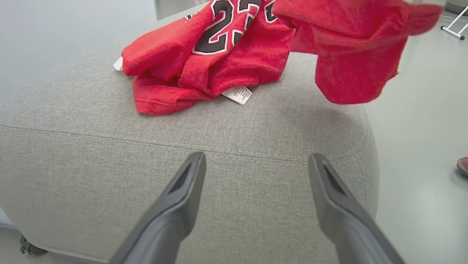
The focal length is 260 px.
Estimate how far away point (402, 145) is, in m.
0.846
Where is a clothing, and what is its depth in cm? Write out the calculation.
Position in the image: (217, 51)
Edges: (196, 13), (221, 93)
Size in the image = sqrt((221 - 196)**2 + (93 - 13)**2) = 84 px
True size ~ 9.3 cm
Depth = focal length * true size / size in the image = 260 * 9.3 / 84 = 28.8 cm
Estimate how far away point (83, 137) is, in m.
0.290
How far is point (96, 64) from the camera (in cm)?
38.5
